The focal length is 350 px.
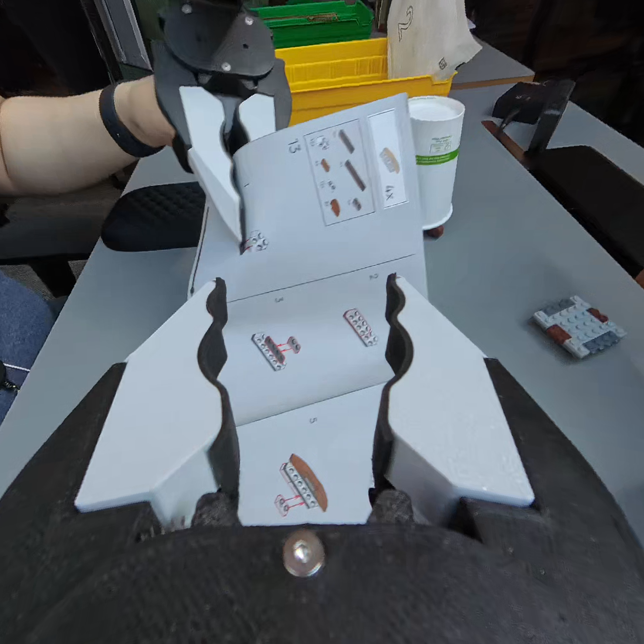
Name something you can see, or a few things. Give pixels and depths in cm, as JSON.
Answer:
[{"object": "yellow bin", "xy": [344, 72], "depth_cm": 61.2}, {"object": "small grey lego assembly", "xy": [577, 325], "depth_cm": 30.2}, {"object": "instruction booklet", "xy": [321, 252], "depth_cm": 20.4}, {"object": "grey table", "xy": [623, 422], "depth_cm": 26.6}, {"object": "white paper cup", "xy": [436, 157], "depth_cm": 33.8}]

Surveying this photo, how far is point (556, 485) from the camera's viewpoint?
0.214 ft

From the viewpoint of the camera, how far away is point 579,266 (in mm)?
369

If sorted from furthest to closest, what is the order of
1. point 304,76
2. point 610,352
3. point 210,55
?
point 304,76 > point 610,352 > point 210,55

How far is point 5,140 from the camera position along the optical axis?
0.361 meters

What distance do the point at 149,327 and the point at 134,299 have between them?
0.048 meters

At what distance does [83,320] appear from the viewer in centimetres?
34.9

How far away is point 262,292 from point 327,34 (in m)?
0.711

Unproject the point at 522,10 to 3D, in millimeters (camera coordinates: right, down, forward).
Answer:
(2053, -3232, 3600)

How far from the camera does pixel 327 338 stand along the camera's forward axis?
0.229m

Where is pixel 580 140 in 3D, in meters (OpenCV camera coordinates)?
(0.389, -0.277, 0.538)

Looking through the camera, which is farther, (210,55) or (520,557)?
(210,55)

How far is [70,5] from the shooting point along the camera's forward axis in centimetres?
103.3

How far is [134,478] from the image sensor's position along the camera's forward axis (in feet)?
0.209

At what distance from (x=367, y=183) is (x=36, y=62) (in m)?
3.627

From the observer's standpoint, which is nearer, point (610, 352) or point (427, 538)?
point (427, 538)

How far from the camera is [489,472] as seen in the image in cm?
6.7

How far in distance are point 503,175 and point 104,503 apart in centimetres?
56.1
